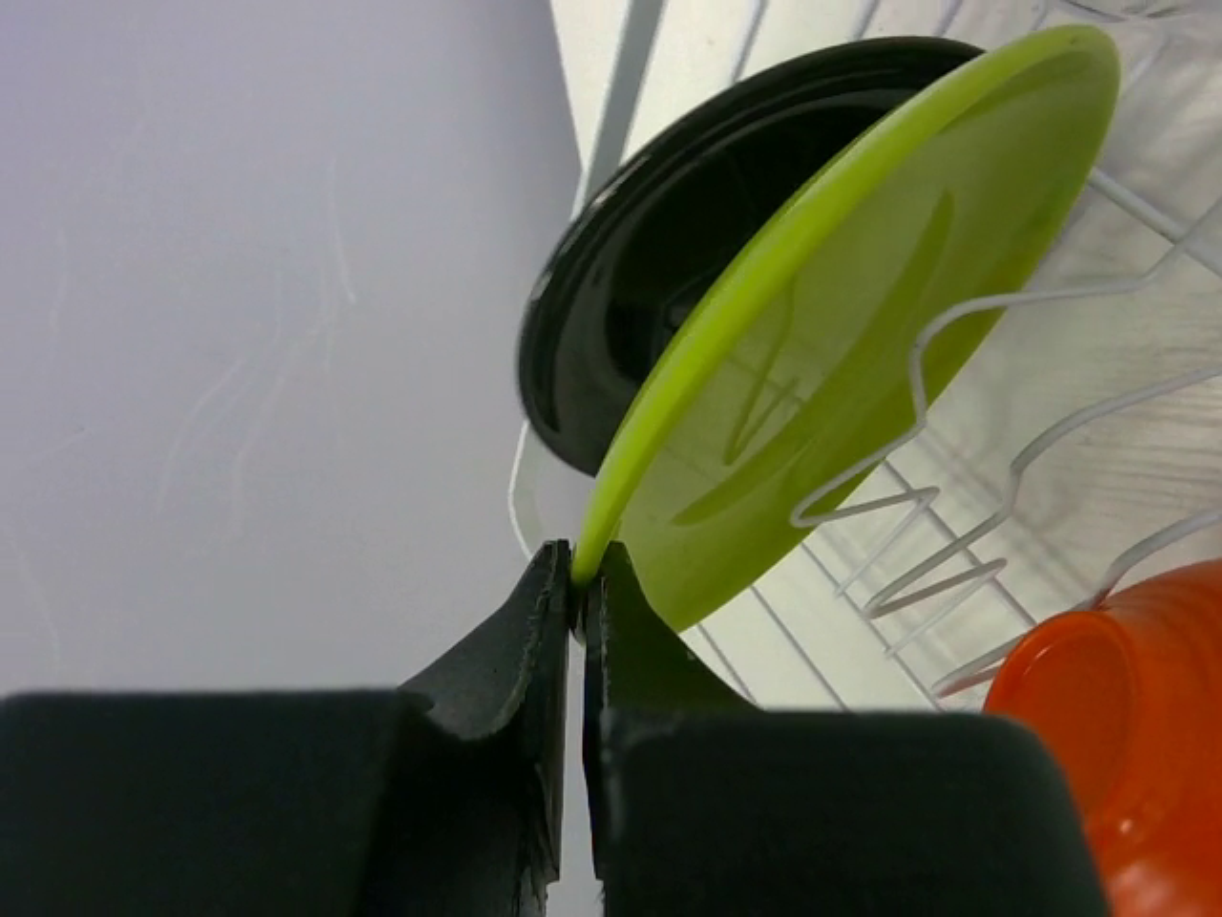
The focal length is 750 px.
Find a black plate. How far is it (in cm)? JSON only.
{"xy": [650, 287], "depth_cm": 18.2}
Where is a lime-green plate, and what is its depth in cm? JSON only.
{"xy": [841, 325], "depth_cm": 15.6}
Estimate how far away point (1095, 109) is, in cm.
14.4
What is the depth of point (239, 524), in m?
0.350
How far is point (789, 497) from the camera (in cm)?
19.8
